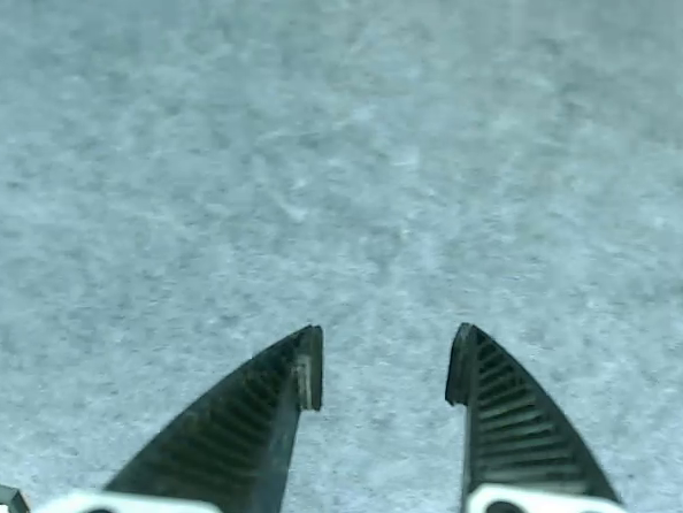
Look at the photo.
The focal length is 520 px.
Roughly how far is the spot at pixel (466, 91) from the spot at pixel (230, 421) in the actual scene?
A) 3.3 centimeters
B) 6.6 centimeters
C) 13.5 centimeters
C
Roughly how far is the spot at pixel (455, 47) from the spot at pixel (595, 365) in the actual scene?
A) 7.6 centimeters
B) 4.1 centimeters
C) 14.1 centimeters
C
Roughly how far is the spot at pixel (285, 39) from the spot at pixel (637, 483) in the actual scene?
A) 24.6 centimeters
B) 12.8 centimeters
A
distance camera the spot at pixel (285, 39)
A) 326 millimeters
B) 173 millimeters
B
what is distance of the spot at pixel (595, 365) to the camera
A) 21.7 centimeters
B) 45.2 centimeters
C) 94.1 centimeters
A
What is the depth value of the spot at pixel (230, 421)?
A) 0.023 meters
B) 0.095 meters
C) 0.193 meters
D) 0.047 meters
B
